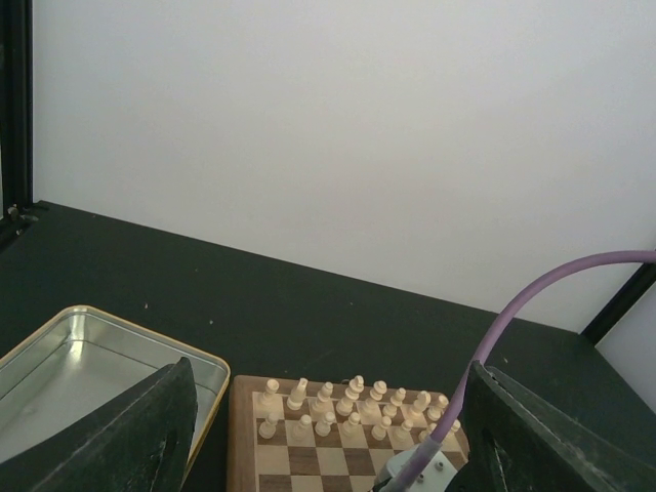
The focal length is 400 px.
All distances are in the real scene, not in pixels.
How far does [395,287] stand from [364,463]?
443 millimetres

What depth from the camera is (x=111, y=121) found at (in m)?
0.598

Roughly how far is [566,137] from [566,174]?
72 mm

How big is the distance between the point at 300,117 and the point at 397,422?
454 mm

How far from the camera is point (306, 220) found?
28.33 inches

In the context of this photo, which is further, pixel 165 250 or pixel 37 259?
pixel 165 250

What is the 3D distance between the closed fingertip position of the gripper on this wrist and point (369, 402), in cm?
39.7

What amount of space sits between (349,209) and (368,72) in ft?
0.750

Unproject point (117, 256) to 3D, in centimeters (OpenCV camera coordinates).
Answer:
(-31.0, 1.1, 58.3)

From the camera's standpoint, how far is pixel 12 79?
1.766ft

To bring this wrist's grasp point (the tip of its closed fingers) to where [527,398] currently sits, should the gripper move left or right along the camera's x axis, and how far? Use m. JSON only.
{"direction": "right", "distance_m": 0.036}

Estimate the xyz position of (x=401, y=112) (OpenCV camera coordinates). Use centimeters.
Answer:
(11.3, -21.7, 63.5)

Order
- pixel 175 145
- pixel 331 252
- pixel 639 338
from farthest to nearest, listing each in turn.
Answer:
pixel 639 338, pixel 331 252, pixel 175 145

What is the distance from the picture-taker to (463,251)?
794 millimetres

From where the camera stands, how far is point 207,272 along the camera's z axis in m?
0.626

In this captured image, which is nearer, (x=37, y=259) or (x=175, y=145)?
(x=37, y=259)

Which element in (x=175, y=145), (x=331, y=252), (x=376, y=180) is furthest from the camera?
(x=331, y=252)

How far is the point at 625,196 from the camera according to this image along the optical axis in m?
0.768

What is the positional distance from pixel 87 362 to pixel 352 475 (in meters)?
0.301

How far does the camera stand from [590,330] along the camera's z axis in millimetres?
941

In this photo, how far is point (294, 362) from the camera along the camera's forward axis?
532 mm

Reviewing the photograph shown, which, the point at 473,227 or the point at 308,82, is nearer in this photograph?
the point at 308,82

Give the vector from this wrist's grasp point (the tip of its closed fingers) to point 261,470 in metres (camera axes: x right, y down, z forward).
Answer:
(-0.064, 0.173, 0.274)

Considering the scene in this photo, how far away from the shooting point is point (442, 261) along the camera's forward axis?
2.626 feet

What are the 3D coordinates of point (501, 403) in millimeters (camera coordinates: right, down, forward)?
(32, 29, 75)

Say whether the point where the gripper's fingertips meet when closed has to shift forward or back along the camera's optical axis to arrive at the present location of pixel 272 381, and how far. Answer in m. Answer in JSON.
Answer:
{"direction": "forward", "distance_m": 0.327}

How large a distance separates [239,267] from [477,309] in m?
0.499
